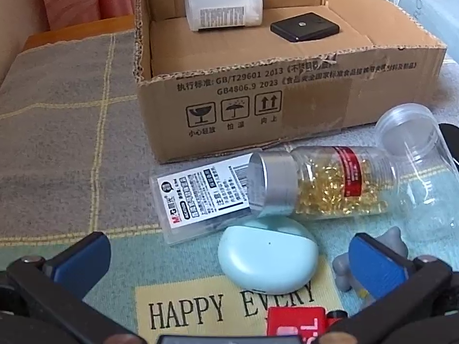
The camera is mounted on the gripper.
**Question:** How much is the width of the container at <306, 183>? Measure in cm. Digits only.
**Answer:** 4.3

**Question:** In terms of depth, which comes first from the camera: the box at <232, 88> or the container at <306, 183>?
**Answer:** container

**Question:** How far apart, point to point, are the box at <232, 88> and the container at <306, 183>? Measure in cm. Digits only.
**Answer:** 8.2

